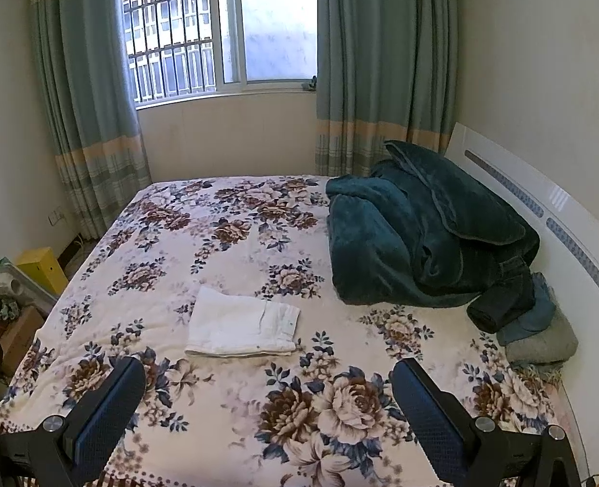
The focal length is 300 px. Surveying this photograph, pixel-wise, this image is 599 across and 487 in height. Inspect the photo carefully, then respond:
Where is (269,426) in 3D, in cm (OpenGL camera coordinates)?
(-6.0, -40.8, -56.3)

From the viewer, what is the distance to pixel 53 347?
0.68m

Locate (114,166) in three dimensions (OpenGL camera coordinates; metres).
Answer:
(-1.225, 0.561, -1.662)

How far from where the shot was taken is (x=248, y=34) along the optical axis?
147.2 centimetres

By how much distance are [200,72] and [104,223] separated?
1.32 m

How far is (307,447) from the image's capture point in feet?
1.73

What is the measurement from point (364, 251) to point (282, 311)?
0.30 meters

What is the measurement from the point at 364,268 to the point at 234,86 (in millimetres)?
1458

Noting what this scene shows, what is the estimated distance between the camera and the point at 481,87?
1203 mm

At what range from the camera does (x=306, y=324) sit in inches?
32.48

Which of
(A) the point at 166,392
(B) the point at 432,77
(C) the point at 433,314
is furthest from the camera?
(B) the point at 432,77

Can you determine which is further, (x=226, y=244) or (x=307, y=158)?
(x=307, y=158)

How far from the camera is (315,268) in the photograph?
3.345ft

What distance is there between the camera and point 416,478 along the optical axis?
45.6cm

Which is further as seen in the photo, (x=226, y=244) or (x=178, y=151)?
(x=178, y=151)

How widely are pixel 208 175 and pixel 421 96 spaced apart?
144.6cm

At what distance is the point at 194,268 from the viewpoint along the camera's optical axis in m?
1.01

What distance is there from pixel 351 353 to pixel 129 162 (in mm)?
1843

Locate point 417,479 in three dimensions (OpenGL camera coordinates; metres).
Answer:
(0.283, -0.501, -0.454)

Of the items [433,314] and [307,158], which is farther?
[307,158]

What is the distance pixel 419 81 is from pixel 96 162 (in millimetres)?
2118

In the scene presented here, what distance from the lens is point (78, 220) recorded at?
190.2cm

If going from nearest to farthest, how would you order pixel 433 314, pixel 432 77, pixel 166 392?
1. pixel 166 392
2. pixel 433 314
3. pixel 432 77
